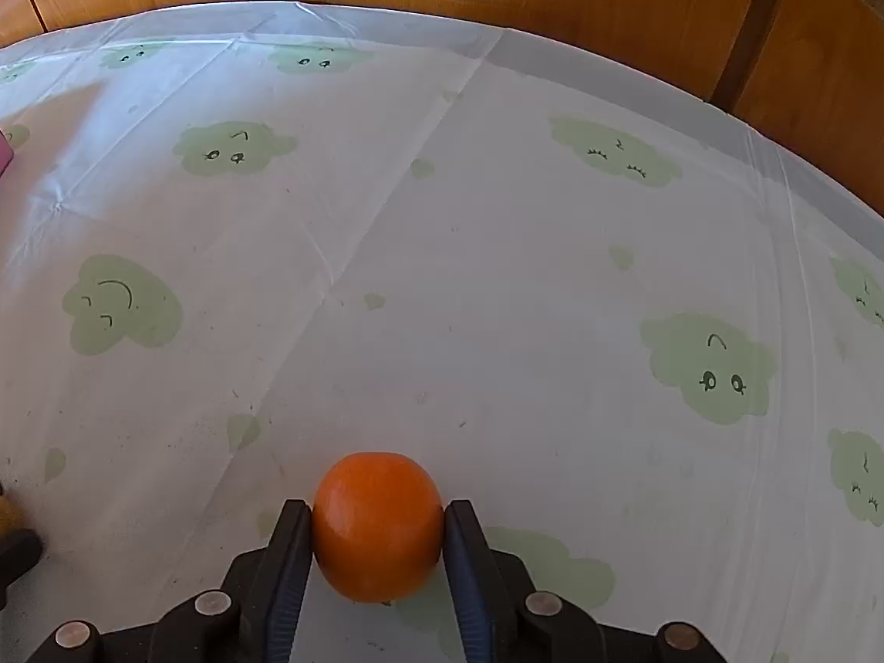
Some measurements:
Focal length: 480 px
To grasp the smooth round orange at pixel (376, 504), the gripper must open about 1.3 inches.
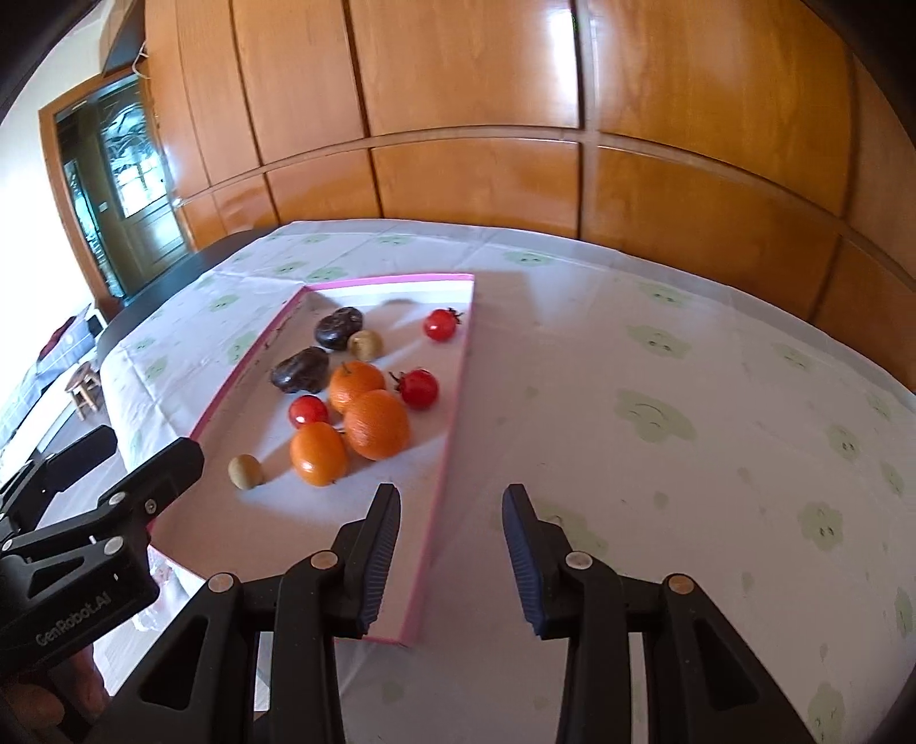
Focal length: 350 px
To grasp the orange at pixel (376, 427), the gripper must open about 1.5 inches.
